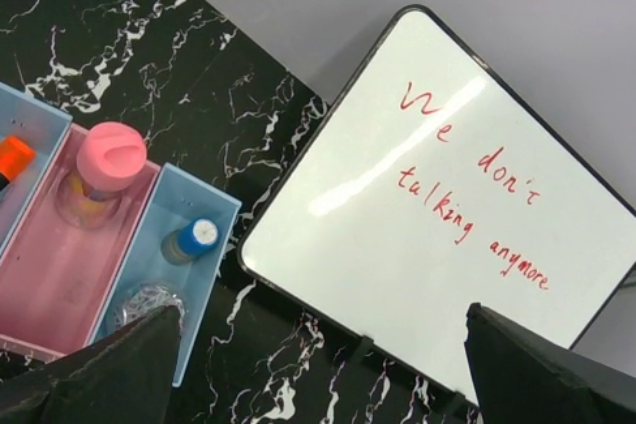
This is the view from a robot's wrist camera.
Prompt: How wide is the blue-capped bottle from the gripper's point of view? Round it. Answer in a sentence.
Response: The width of the blue-capped bottle is 3 cm.

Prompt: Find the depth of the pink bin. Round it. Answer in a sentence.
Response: The pink bin has a depth from the camera of 41 cm.

